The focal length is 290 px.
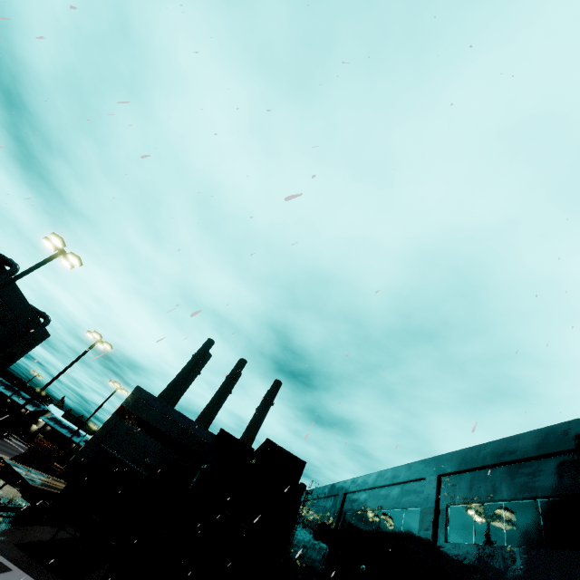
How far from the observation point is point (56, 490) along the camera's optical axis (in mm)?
15797

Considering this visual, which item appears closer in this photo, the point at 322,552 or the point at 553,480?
the point at 553,480

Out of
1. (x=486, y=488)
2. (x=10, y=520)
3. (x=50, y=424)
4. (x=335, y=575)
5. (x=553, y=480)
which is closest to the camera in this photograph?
(x=553, y=480)

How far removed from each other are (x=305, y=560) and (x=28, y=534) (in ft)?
64.3

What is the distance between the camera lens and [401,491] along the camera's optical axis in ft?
55.6

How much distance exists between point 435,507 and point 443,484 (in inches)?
45.7

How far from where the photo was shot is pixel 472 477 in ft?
42.7

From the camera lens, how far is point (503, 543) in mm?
10461

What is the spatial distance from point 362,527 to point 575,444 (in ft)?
47.6

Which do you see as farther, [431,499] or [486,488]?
[431,499]

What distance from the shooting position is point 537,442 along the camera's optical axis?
1091 centimetres

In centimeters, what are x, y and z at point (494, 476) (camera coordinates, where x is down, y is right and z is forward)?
(774, 849, 1205)

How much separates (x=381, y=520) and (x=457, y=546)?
6664 mm

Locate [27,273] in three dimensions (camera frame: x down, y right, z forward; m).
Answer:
(-0.88, -13.77, 15.22)

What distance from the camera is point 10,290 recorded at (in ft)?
139

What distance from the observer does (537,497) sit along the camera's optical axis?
33.3 ft

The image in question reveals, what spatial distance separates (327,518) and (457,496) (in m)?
14.7

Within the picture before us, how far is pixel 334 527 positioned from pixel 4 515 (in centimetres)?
1966

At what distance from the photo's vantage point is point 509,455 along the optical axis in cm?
1168

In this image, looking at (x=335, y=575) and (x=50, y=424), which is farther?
(x=50, y=424)

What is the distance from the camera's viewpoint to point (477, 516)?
39.2ft

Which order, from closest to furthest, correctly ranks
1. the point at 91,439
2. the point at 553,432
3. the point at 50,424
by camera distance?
1. the point at 553,432
2. the point at 91,439
3. the point at 50,424

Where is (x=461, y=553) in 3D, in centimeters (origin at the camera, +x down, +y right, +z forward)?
(1050, 685, 1156)
